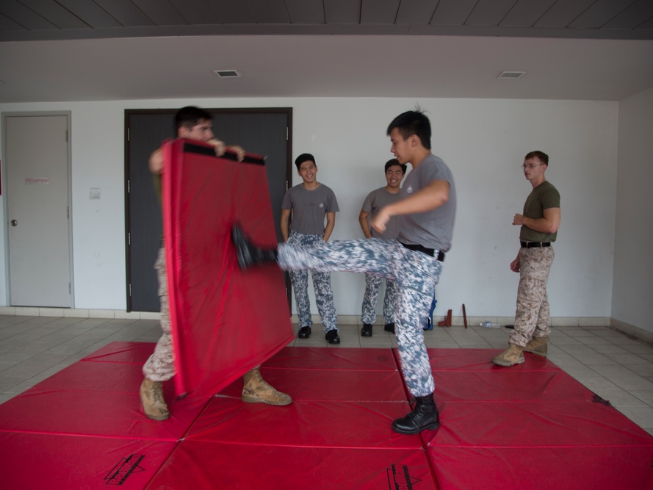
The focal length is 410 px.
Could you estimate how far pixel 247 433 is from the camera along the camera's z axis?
2164mm

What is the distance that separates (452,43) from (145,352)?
3540mm

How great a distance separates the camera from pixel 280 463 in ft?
6.26

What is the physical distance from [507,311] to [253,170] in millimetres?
3629

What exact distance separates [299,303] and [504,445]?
2.51 meters

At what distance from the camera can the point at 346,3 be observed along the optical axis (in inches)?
103

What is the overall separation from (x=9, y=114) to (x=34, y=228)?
1429 millimetres

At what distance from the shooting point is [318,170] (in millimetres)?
4746

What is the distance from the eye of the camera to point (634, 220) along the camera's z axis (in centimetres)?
442

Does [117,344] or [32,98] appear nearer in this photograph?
[117,344]

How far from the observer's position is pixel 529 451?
202cm

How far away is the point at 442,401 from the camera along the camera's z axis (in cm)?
256

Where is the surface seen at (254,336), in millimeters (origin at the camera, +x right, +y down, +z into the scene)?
(-407, 519, 2295)

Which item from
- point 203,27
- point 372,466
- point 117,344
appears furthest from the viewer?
point 117,344

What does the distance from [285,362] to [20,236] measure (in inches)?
162

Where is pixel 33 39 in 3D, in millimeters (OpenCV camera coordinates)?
(-2305, -1618, 3195)

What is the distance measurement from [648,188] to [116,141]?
5975 millimetres

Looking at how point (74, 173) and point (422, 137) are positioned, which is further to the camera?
point (74, 173)

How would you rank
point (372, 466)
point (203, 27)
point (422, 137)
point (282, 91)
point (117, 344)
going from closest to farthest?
point (372, 466), point (422, 137), point (203, 27), point (117, 344), point (282, 91)

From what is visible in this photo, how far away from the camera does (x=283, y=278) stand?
105 inches

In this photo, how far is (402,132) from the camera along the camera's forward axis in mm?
2263

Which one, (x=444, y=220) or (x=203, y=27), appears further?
(x=203, y=27)

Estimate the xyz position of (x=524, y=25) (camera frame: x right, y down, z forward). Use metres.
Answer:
(1.41, -1.57, 2.90)
